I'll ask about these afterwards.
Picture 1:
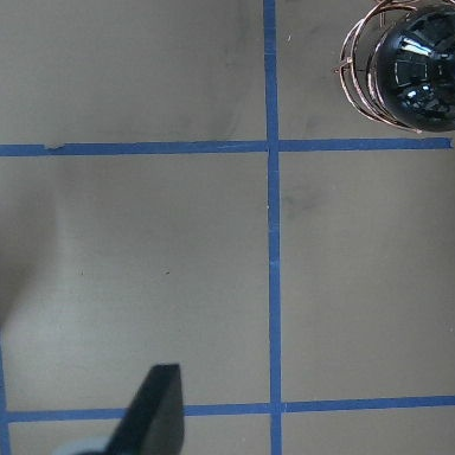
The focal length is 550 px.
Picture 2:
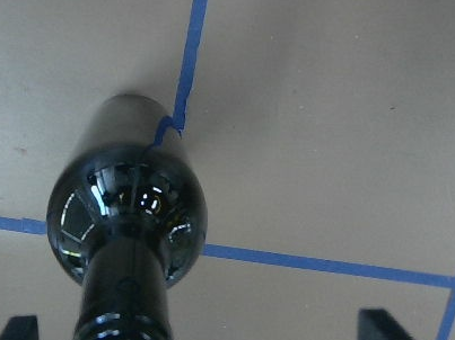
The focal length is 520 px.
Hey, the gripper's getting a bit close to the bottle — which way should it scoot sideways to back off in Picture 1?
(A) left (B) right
A
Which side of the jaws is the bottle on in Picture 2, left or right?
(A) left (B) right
A
